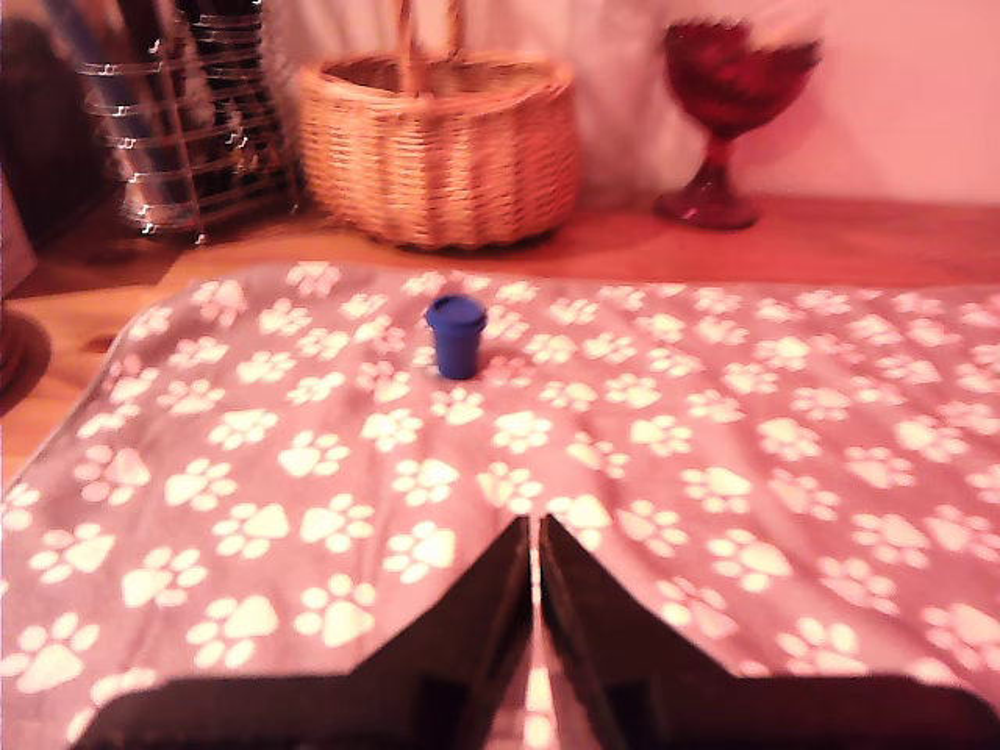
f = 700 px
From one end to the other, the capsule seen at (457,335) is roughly 0.05 meters.
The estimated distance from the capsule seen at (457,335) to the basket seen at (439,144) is 0.17 meters.
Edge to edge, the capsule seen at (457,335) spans 0.03 meters.
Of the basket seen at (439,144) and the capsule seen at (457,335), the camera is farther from the basket.
